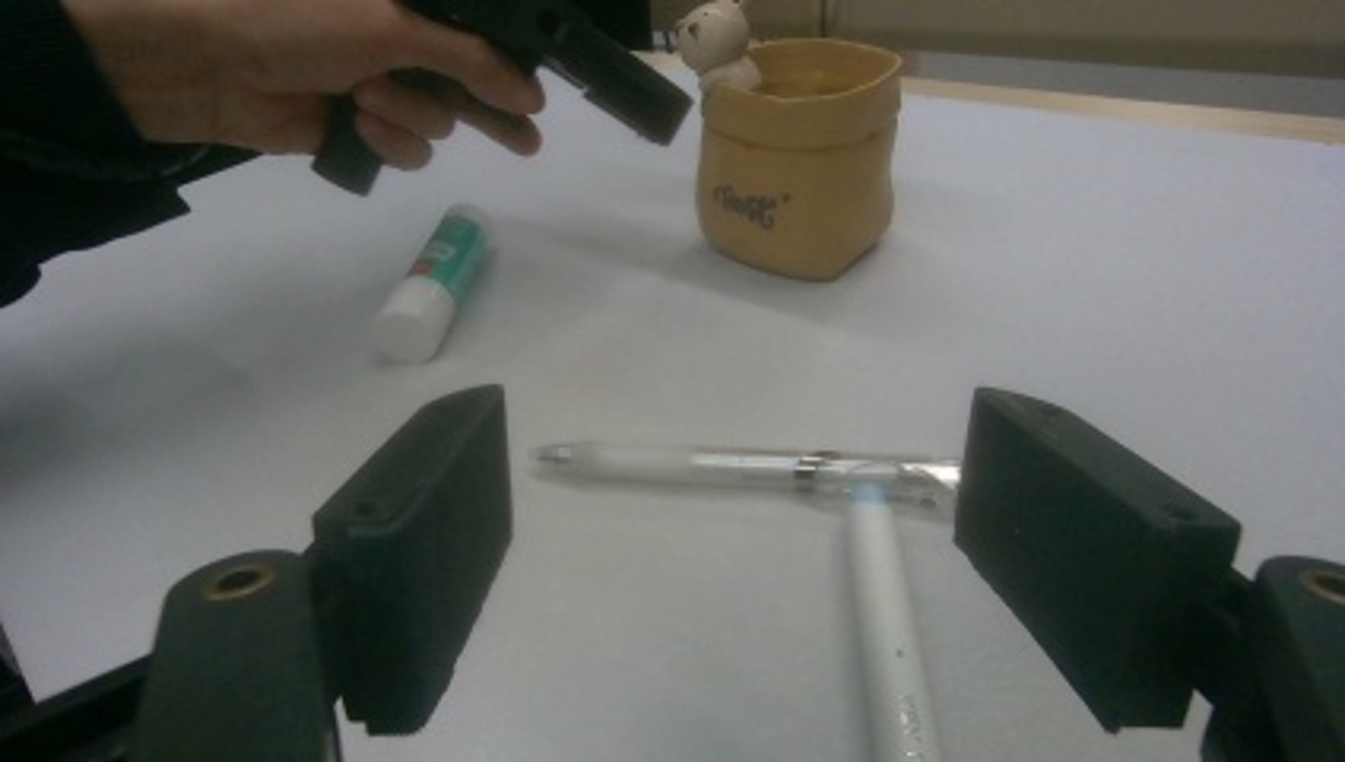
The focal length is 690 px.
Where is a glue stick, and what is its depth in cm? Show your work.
Pixel: (413, 322)
Opposite edges: (411, 271), (462, 297)
Size in pixels = sqrt((462 - 411)^2 + (297 - 271)^2) = 57 px
Real size: about 2.3 cm
Depth = focal length * real size / size in pixels = 690 * 2.3 / 57 = 27.8 cm
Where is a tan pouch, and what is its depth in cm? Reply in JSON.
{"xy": [797, 134], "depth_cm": 25.1}
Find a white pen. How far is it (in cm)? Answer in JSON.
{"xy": [918, 481], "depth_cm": 20.2}
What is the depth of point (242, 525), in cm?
22.0
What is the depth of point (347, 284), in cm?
33.9
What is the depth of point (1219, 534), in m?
0.063
